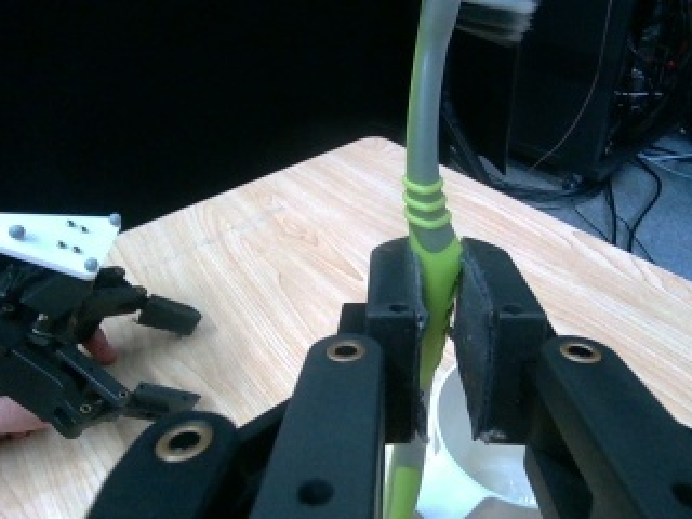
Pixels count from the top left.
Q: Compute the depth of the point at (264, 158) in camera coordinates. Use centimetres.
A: 113.6 centimeters
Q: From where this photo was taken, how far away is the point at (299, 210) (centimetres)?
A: 50.6 centimeters
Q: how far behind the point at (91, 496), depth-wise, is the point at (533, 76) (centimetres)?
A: 117.7 centimeters
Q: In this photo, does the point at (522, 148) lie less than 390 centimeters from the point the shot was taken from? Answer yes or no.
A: Yes
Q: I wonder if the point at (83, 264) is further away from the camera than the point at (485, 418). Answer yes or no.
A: Yes
